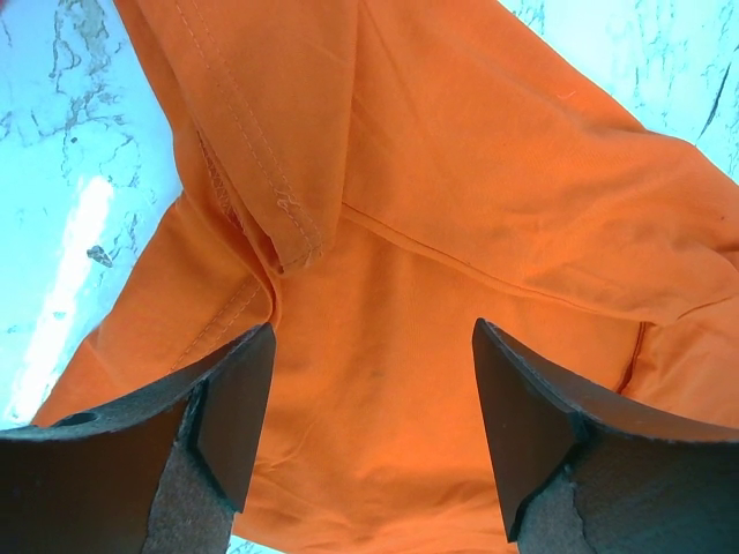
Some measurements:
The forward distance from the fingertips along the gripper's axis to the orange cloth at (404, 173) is 0.092 meters.
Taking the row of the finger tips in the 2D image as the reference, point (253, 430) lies below it.
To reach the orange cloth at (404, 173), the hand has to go right.
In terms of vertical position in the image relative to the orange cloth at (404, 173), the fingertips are further down.
